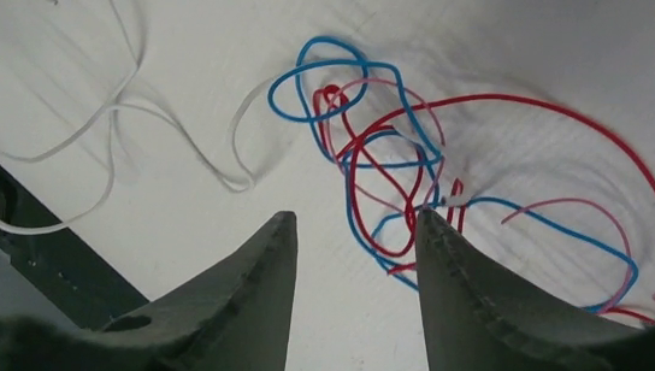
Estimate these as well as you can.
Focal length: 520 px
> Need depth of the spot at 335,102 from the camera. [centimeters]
20.4 cm
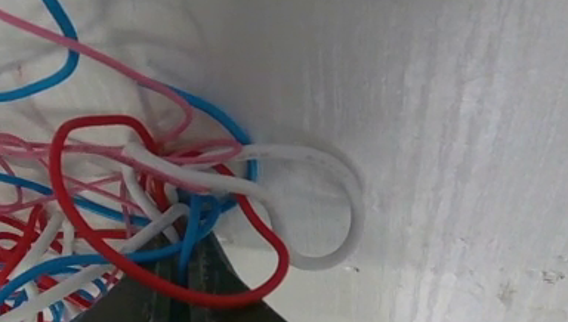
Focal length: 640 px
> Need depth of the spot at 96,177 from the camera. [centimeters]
13.7 cm
